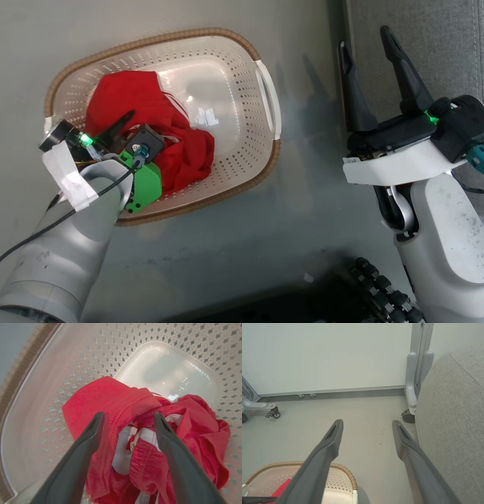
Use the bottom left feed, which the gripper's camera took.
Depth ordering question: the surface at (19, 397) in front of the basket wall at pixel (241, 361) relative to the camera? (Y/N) Y
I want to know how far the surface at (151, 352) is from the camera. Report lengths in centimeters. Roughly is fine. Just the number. 26
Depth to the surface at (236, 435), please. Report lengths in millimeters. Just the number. 144
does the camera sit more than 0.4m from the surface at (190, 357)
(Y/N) N
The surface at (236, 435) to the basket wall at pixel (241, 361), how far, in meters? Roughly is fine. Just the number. 0.11
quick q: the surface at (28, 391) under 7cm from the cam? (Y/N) N
